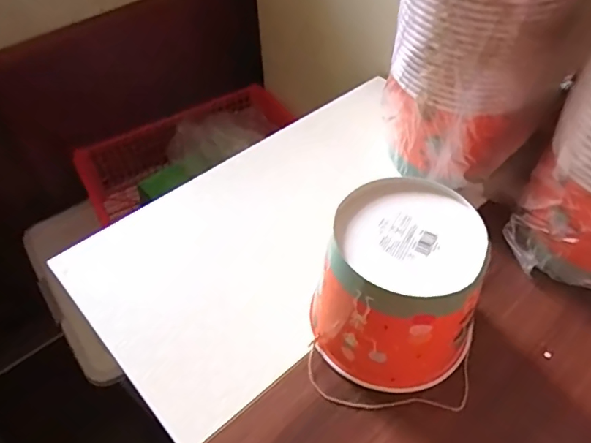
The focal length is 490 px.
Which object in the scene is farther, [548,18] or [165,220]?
[165,220]

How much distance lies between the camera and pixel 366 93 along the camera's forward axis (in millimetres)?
790

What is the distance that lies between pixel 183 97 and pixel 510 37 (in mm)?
776

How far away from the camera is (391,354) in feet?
1.397

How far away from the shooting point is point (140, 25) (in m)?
0.895

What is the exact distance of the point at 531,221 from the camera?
54.6cm

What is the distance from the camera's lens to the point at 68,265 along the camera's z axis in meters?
0.547

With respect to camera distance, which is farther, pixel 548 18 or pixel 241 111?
pixel 241 111

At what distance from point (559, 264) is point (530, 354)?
0.369 feet

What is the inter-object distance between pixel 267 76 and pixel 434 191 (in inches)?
33.33

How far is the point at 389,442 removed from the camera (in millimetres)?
428

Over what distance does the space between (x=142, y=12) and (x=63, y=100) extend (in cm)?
24.1

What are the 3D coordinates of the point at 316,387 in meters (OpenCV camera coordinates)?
(0.019, 0.154, 0.455)

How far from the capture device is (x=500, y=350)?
48.5 cm

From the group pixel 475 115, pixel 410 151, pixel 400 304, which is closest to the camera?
pixel 400 304

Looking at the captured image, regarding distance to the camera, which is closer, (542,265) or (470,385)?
(470,385)

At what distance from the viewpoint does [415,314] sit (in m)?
0.382

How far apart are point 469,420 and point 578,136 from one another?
0.886 ft

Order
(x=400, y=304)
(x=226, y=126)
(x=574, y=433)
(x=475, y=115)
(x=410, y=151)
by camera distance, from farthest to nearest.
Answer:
(x=226, y=126) → (x=410, y=151) → (x=475, y=115) → (x=574, y=433) → (x=400, y=304)

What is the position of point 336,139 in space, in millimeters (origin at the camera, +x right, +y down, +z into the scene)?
(66, -130, 778)

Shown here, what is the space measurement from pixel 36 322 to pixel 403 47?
1.020m

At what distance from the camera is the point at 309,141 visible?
2.470 feet

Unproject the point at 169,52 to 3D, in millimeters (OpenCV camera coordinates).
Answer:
(-254, -341, 983)
